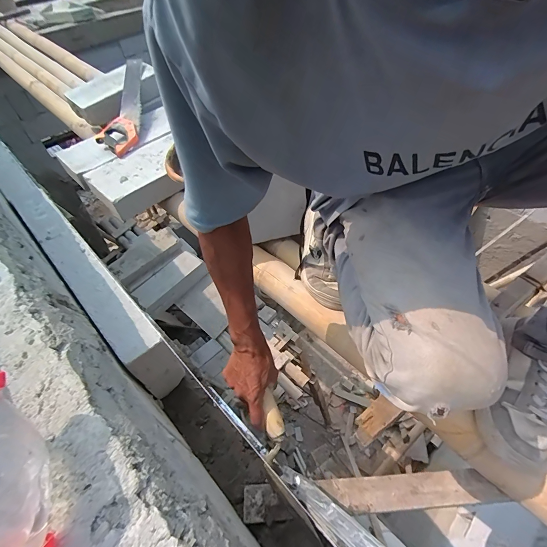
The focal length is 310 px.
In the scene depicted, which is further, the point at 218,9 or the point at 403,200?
the point at 403,200

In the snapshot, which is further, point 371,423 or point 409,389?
point 371,423

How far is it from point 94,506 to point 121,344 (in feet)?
0.979

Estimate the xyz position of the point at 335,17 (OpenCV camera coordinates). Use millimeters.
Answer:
(38, -157, 190)

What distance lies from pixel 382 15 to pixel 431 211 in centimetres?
25.5

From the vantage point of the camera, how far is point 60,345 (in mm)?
322

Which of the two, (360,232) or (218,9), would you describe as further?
(360,232)

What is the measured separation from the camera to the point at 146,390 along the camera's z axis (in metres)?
0.587

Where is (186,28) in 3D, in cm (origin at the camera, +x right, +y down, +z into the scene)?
(-5.4, -15.2, 19.3)

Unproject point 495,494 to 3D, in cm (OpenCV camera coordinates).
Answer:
(36.9, 36.7, 51.1)

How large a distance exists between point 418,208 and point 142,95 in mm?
1222

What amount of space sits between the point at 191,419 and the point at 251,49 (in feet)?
2.072

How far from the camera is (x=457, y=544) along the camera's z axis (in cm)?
162.6

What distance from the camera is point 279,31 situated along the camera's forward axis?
198mm

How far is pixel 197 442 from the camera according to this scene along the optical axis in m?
0.599

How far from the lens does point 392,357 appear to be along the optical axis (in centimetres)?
32.7

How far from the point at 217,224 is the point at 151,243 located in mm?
2302

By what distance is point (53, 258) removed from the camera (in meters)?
0.643

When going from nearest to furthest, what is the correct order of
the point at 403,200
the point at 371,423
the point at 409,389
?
1. the point at 409,389
2. the point at 403,200
3. the point at 371,423

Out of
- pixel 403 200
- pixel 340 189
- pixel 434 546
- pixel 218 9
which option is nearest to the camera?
pixel 218 9

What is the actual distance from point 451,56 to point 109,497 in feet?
1.322

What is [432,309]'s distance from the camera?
0.314m

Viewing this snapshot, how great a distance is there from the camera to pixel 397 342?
0.325 m
